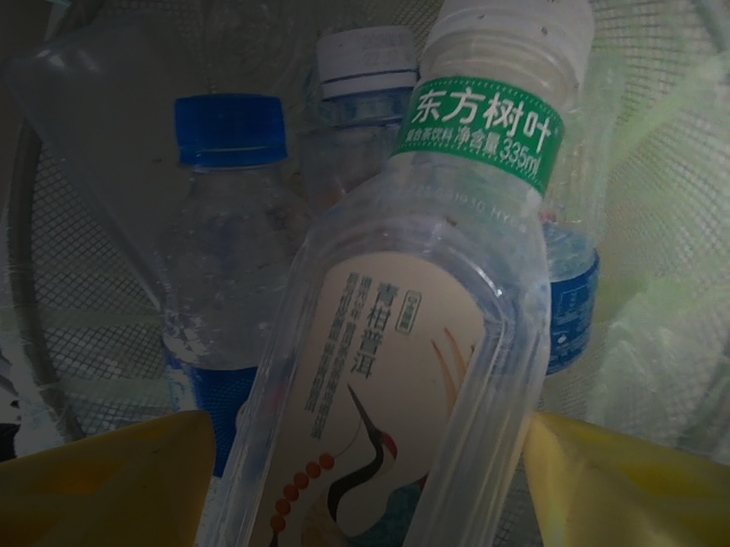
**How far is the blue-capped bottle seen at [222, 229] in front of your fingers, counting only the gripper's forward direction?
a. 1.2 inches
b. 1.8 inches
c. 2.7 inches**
b. 1.8 inches

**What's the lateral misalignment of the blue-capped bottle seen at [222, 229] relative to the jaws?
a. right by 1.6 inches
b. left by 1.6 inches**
b. left by 1.6 inches

